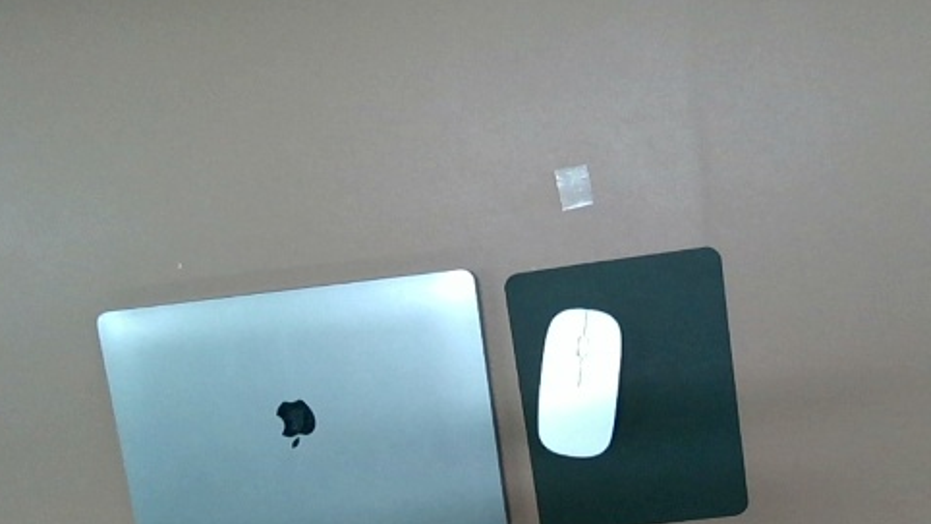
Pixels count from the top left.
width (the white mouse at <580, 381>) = 56 millimeters
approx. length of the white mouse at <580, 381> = 110 millimeters
